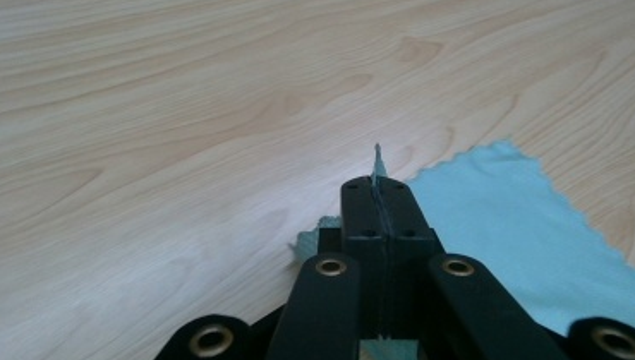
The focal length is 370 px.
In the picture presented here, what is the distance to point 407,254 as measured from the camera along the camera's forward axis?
0.265ft

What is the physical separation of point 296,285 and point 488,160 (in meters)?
0.19

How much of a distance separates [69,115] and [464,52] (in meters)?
0.25

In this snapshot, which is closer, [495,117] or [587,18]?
[495,117]

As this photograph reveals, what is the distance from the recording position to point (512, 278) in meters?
0.18

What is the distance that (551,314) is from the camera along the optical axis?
176 mm

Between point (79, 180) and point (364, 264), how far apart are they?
0.523 ft

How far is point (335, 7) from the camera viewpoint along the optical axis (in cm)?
27.1

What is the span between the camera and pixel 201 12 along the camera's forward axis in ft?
0.82

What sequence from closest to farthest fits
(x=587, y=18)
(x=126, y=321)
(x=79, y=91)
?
(x=126, y=321) → (x=79, y=91) → (x=587, y=18)

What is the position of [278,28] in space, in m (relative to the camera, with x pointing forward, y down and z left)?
(0.252, -0.101, 0.025)

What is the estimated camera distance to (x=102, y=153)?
0.19 m

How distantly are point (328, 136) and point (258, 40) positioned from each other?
8.5cm

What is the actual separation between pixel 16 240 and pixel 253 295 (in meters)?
0.10

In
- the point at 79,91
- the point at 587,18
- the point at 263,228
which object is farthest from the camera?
the point at 587,18

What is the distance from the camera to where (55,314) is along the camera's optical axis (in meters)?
0.15

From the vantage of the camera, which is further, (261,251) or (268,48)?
(268,48)

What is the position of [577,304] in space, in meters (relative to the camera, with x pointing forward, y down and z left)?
(0.180, 0.063, -0.132)

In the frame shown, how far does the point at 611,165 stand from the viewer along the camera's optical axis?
23.0 cm

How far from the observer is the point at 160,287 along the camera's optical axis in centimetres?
16.2

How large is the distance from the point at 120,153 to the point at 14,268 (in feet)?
0.21

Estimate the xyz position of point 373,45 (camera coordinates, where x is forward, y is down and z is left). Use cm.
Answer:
(25.7, -9.3, -3.9)

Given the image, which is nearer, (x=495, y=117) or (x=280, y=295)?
(x=280, y=295)
